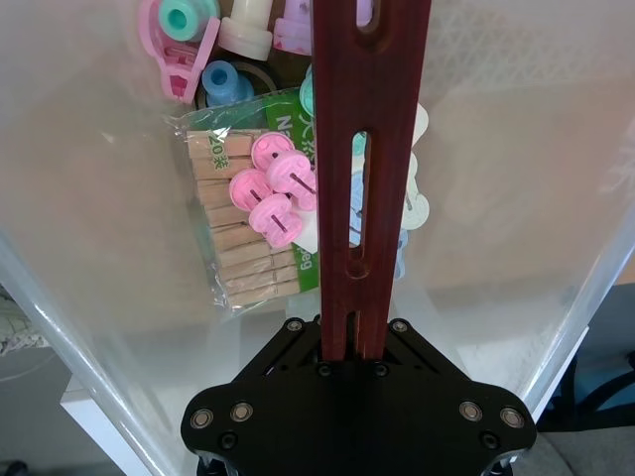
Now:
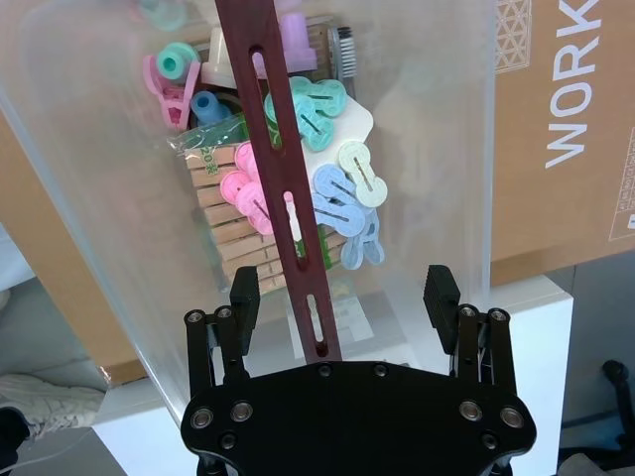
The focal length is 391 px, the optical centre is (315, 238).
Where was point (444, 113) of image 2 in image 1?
[514, 122]
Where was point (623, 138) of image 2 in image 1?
out of view
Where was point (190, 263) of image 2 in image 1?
[181, 254]
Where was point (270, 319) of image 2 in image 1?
[264, 314]
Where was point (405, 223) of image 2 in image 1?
[433, 236]
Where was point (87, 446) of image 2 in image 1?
[53, 365]
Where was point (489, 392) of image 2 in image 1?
on the gripper
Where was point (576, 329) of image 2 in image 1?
hidden
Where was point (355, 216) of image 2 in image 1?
hidden
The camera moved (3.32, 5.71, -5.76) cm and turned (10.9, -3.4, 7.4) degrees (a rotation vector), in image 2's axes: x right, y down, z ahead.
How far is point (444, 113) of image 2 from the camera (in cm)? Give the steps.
In image 1: (514, 122)
Lens distortion: small
Corrected for the turn = (514, 122) rotated by (-10.9, 3.4, -7.4) degrees = (523, 172)
Shift in x = 523 − 444 = 79 px
Pixels from centre = 523 − 315 = 208 px
Depth = (focal length × move right − pixels from centre × move ahead) ÷ shift = (391 × 3.32 − 208 × (-5.76)) ÷ 79 = (1298.12 − (-1198.08)) ÷ 79 = 2496.2 ÷ 79 = 31.6 cm
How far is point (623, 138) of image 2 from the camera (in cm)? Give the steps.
In image 1: out of view, so can't triangulate
Estimated depth ≈ 35.2 cm
